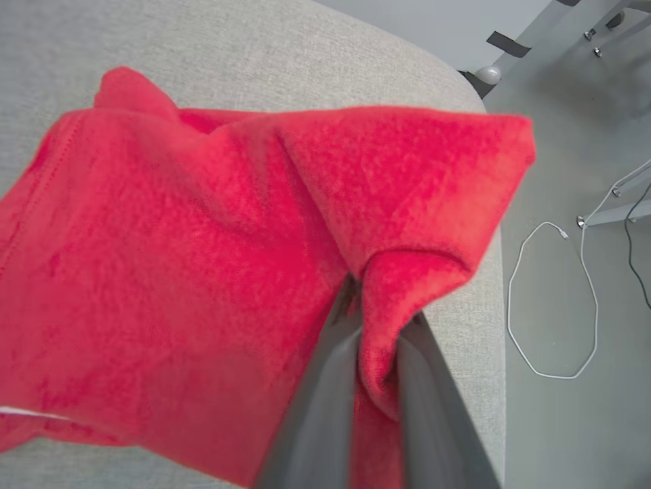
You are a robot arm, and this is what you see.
> Pixel (574, 132) is how far from the camera, in centimetres? Leave out the unit.
107.1
> Looking at this photo, what's the depth of pixel (17, 215), in centimetres? Leave out the unit.
14.9
> how far away is pixel (193, 384) from the camera in this shot
In centimetres, please. Leave out the unit.
13.6
> What distance separates pixel (222, 276) from the camera, in centimetres? Leave out the unit.
13.4
> Between pixel (596, 415) and pixel (89, 278), which is nearer the lens?
pixel (89, 278)
> So how far away from us is pixel (420, 66) in this picture, in centimetres? Leave out the unit.
30.9
